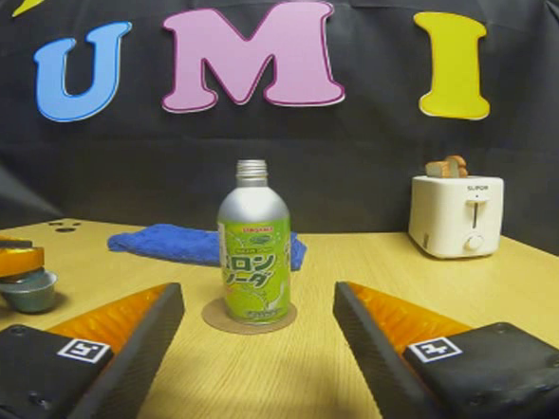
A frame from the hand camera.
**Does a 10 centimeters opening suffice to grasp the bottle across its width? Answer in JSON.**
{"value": true}

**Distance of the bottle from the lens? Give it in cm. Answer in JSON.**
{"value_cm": 25.6}

